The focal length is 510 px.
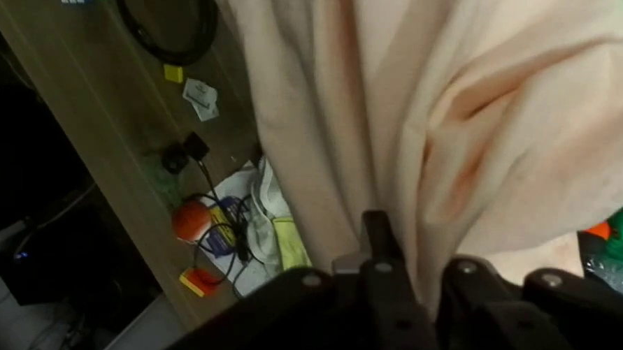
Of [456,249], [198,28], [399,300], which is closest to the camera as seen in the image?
[399,300]

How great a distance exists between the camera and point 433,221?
5.85 inches

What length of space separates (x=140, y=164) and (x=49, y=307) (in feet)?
7.024

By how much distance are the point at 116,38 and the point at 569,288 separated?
0.953 metres

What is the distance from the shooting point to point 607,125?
0.156 meters

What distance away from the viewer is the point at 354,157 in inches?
6.78

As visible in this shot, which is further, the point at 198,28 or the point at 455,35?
the point at 198,28

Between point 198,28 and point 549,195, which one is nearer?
point 549,195

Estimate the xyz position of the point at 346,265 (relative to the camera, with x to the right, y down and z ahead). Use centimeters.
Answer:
(0.9, 2.4, 13.9)

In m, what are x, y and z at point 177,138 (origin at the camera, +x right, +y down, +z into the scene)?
(-0.257, -0.069, 0.975)

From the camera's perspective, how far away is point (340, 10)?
0.171 m

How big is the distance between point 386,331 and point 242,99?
0.790 m

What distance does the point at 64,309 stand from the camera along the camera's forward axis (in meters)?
2.799

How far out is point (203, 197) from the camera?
39.90 inches

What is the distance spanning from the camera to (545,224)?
0.153 metres

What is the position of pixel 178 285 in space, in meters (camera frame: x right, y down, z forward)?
(-0.312, 0.260, 1.199)

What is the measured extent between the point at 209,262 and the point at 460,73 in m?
0.997

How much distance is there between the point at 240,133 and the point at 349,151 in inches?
29.04

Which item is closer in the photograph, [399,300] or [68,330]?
[399,300]

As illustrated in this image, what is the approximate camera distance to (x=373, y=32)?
16.1 cm

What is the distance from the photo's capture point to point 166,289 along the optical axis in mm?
1227

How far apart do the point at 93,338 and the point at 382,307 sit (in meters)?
2.903

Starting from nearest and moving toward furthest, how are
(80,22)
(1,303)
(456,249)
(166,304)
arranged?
(456,249) < (80,22) < (166,304) < (1,303)
